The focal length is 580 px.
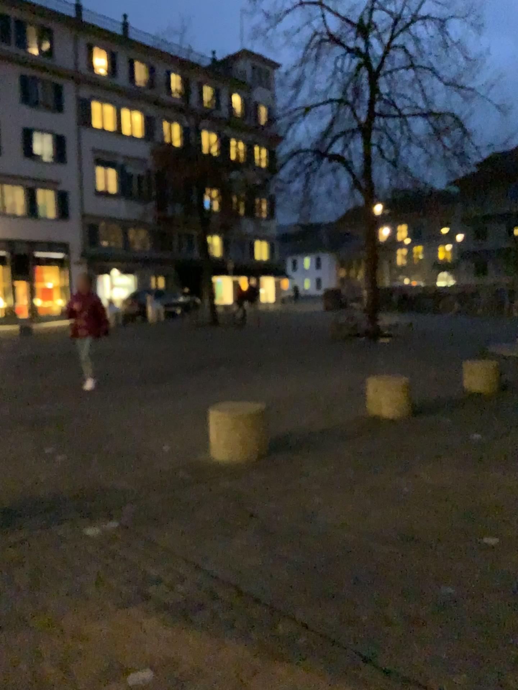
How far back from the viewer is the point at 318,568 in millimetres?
2881

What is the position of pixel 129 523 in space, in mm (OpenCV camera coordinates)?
(-763, 1104, 3441)

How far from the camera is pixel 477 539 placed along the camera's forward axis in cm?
323

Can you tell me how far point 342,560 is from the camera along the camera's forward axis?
297cm

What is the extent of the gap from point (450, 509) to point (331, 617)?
153cm

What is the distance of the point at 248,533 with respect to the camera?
3.31 meters

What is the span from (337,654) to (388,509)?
159cm

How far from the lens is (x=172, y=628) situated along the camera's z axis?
2346 millimetres

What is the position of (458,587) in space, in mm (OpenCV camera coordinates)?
(938, 1169, 2703)

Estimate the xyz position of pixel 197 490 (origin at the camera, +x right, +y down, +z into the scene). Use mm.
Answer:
(-425, 1069, 4039)

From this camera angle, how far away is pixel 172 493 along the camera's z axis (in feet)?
13.1

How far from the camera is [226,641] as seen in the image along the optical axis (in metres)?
2.25

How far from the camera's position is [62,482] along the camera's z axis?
4160 millimetres

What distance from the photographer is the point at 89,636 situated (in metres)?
2.29

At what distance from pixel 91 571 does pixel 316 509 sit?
146 cm
